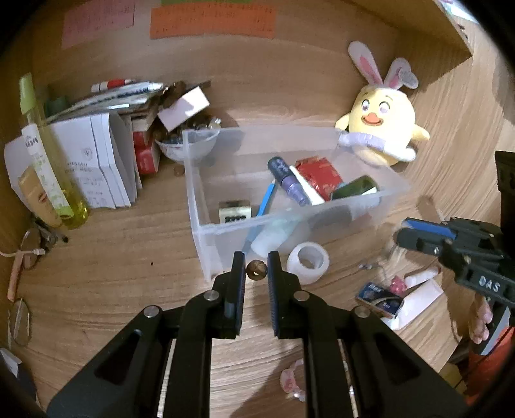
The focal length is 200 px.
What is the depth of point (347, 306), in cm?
16.7
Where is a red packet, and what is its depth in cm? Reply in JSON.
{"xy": [318, 173], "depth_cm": 27.8}
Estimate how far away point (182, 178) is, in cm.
28.1
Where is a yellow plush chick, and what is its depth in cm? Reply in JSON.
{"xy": [382, 128], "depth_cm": 29.7}
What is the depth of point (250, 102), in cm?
33.6
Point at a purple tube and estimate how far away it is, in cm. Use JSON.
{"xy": [287, 181], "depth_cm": 25.8}
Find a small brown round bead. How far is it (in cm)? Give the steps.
Pixel: (256, 270)
Edges: (256, 259), (256, 281)
Apparent size = 281 - 259 = 22 px
Actual size ≈ 1.4 cm
Depth = focal length × actual size / apparent size = 200 × 1.4 / 22 = 12.7 cm
